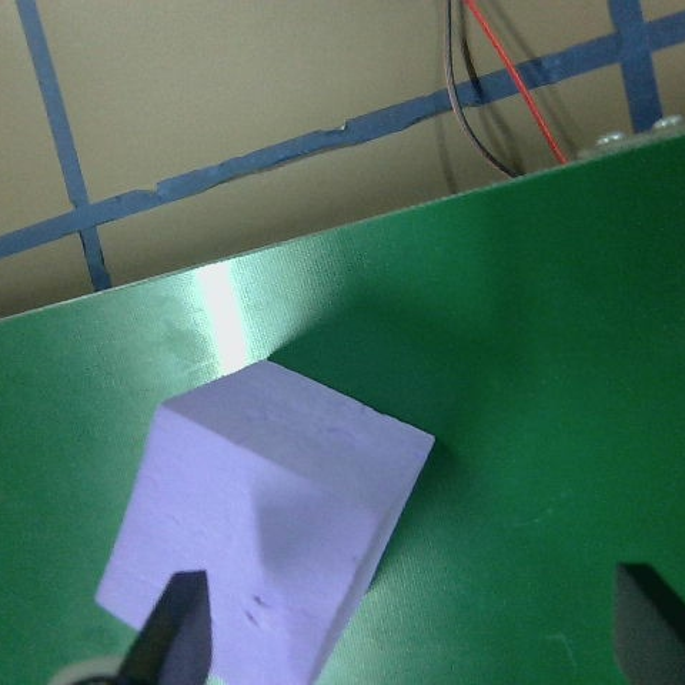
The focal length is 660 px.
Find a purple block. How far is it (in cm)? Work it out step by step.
Location: (274, 484)
Endpoints: (138, 472), (369, 577)
Apparent span = sqrt((369 - 138)^2 + (577 - 472)^2) = 254 px
Physical span ≈ 6.3 cm
Distance = focal length * physical span / apparent span = 660 * 6.3 / 254 = 16.4 cm
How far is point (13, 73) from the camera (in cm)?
30.0
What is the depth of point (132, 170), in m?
0.29
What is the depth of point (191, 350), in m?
0.22
